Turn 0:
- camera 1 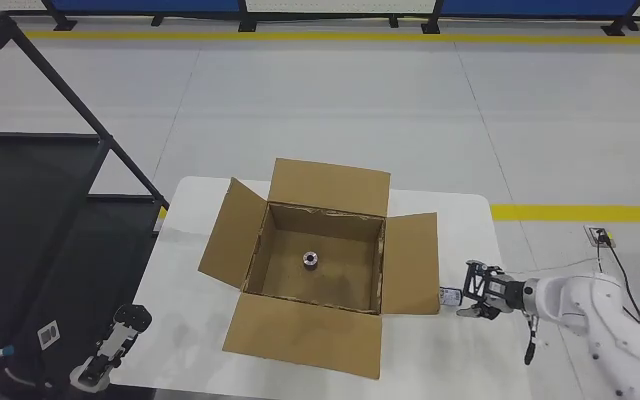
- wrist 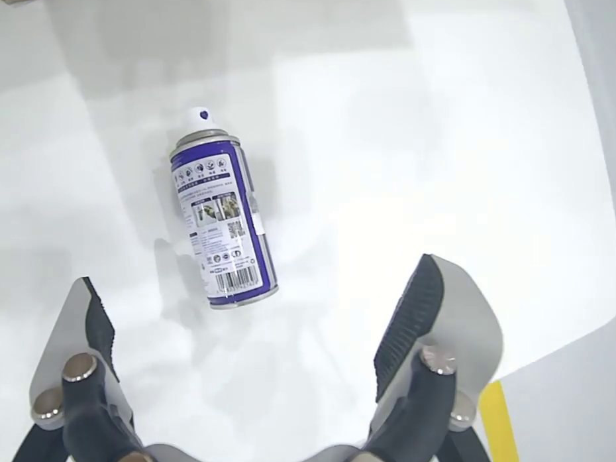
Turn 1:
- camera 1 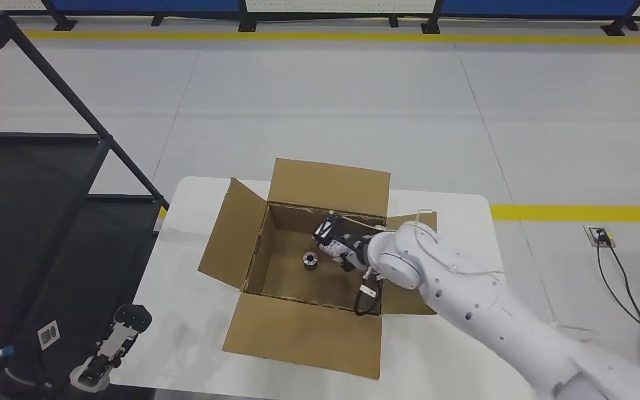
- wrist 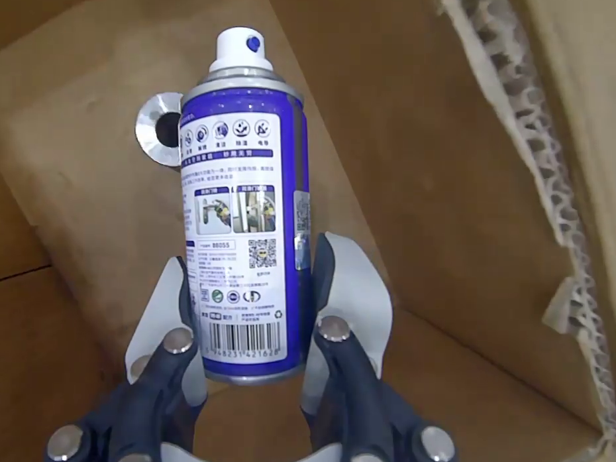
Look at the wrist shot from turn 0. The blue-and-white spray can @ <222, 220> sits 17.1 cm from the camera.
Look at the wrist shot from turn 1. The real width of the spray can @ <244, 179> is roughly 4.2 cm.
